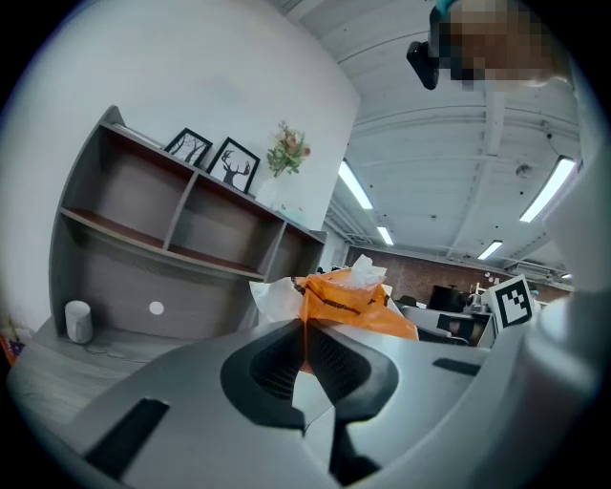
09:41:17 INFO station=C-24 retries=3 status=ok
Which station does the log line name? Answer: The log line names station C-24.
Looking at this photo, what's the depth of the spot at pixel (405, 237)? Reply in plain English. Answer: 4.06 m, roughly.
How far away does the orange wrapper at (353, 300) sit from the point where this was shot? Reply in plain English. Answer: It's roughly 0.12 m from the lens.
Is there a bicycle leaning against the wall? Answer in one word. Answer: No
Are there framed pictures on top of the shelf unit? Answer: Yes, there are two.
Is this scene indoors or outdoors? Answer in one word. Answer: Indoors
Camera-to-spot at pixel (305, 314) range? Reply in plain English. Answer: Roughly 0.11 m.
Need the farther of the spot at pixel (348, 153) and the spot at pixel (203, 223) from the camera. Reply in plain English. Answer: My answer is the spot at pixel (348, 153).
